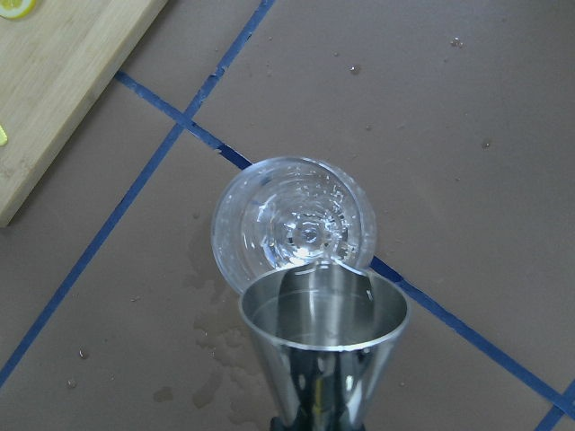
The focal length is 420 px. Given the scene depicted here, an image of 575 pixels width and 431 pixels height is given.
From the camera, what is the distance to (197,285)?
37.7cm

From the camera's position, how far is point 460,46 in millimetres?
354

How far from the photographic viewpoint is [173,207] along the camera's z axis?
38.4 cm

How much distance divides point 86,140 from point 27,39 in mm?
110

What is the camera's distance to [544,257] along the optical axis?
33.6cm

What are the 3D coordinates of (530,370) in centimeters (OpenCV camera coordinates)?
(19.4, 12.2, 33.3)

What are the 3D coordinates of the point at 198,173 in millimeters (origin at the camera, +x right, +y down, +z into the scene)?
(-82, -40, 382)

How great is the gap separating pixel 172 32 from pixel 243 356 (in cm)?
30.6

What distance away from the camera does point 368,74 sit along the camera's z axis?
364 mm

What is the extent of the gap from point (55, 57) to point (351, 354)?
1.282 feet

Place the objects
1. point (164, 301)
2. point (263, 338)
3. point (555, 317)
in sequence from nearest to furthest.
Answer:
1. point (263, 338)
2. point (555, 317)
3. point (164, 301)

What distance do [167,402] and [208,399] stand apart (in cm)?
3.9

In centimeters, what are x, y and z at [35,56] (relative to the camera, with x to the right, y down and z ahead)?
(-23.9, -15.3, 39.3)

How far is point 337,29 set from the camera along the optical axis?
1.215ft

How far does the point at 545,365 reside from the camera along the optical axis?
332mm

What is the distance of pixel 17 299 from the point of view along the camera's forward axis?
40.2cm

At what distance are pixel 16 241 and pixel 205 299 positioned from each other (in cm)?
19.8

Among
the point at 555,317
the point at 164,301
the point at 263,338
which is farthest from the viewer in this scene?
the point at 164,301

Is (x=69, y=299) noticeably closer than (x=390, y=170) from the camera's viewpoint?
No

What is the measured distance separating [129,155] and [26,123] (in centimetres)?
10.2

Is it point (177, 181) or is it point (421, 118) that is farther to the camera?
point (177, 181)

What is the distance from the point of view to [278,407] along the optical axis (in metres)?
0.178
